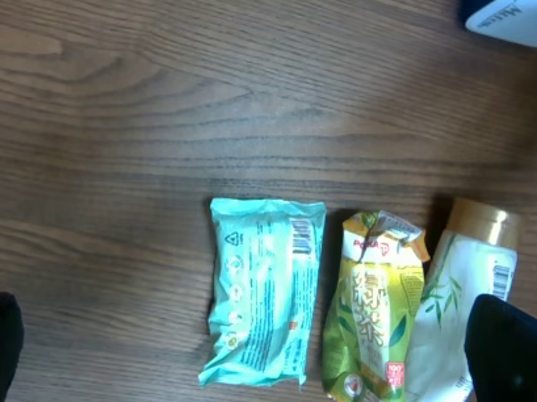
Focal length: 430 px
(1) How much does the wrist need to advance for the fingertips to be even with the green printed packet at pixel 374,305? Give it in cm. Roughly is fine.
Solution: 14 cm.
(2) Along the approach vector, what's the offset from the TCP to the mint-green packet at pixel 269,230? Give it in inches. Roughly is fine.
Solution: 7 in.
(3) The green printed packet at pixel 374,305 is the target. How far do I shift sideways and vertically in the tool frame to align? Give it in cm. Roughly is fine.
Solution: 9 cm to the right, 13 cm down.
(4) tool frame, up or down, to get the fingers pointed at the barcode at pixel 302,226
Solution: Down.
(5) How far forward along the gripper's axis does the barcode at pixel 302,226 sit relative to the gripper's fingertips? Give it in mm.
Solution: 178 mm.
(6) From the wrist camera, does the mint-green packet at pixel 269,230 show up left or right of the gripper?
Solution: Right.
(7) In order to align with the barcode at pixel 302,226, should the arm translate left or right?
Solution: Right.
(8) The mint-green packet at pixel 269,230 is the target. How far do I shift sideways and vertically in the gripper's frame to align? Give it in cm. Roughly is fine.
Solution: 2 cm to the right, 9 cm down.
